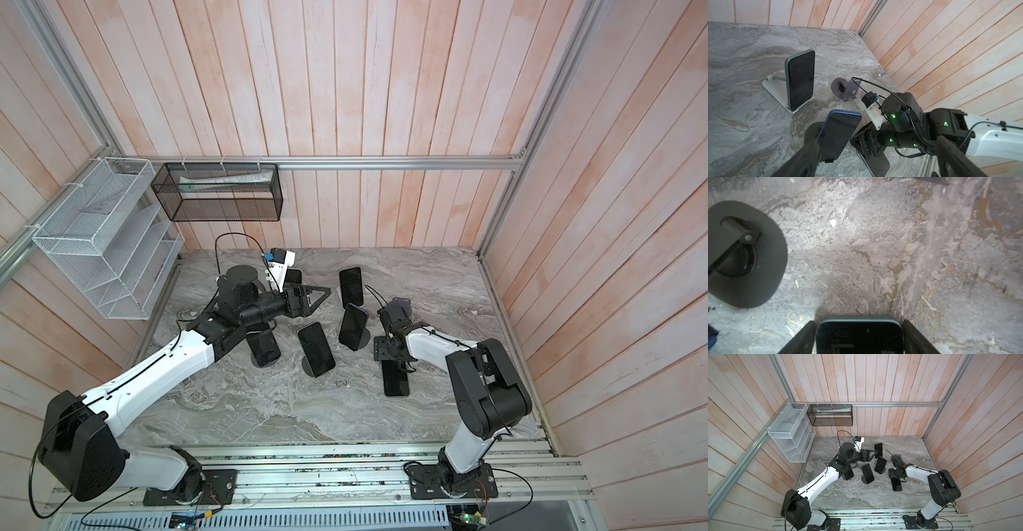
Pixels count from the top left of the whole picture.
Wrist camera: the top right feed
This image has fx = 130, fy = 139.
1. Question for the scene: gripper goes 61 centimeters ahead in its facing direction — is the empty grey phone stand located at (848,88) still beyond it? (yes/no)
no
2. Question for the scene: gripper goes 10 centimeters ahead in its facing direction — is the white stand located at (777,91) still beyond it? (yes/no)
yes
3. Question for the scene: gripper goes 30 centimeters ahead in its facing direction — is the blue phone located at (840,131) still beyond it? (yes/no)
no
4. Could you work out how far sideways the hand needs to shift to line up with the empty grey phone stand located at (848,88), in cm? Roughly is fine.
10 centimeters to the left
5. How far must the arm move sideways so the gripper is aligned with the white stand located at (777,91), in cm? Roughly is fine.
26 centimeters to the left
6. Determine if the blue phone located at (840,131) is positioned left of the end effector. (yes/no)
yes
